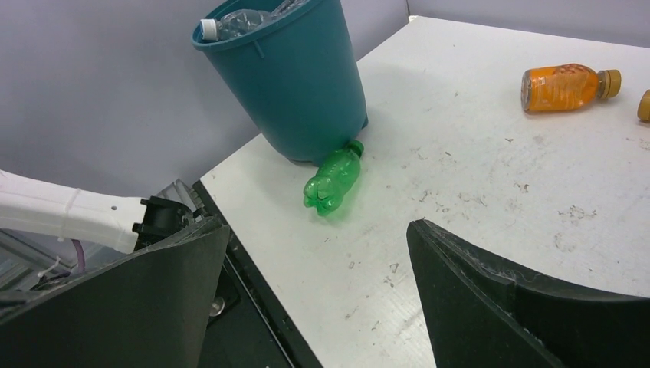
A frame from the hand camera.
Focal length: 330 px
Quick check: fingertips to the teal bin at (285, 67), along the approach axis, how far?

13.1 inches

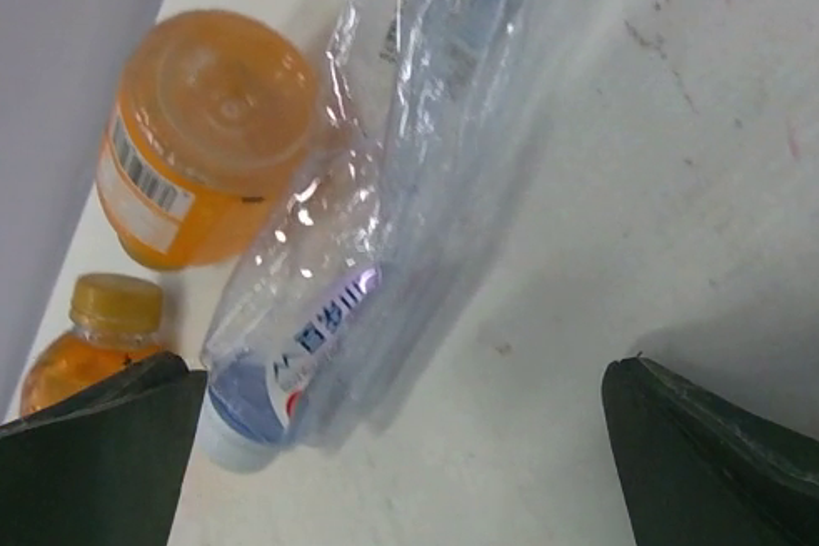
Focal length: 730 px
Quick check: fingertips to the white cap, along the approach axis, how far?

0.7 inches

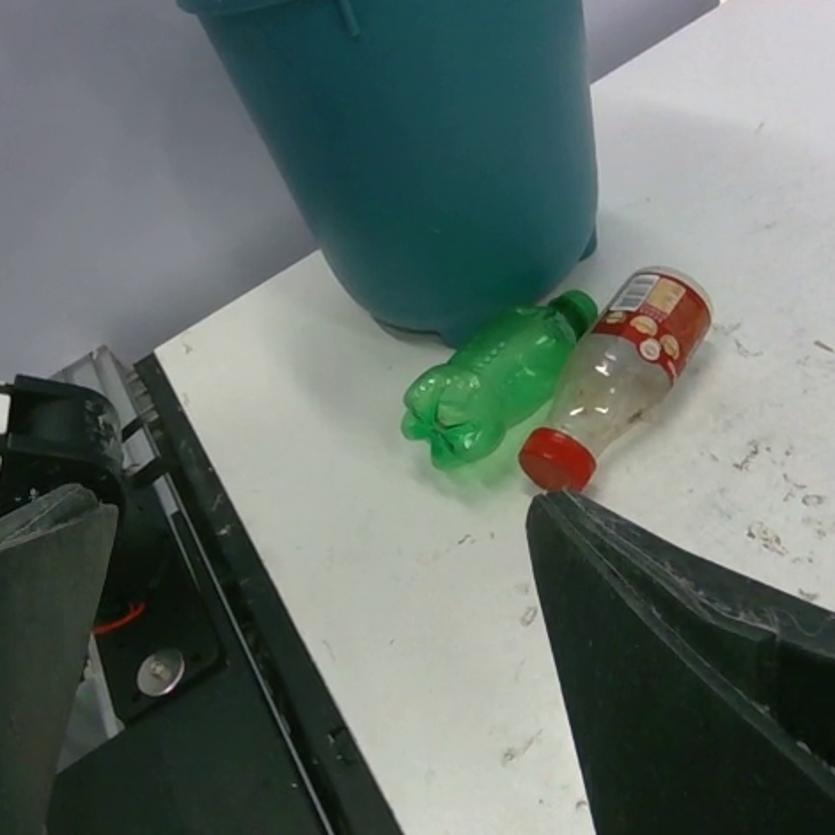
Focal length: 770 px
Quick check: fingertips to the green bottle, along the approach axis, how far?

8.0 inches

